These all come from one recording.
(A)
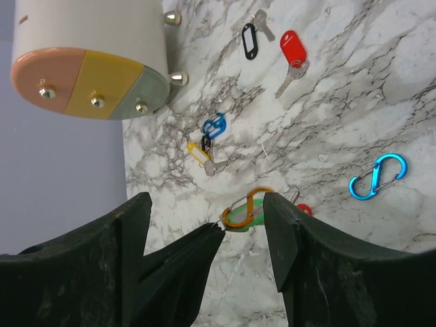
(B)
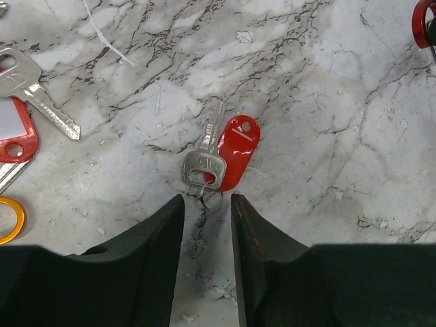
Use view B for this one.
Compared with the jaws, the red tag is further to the left in the image.
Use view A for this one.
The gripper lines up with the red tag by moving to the right.
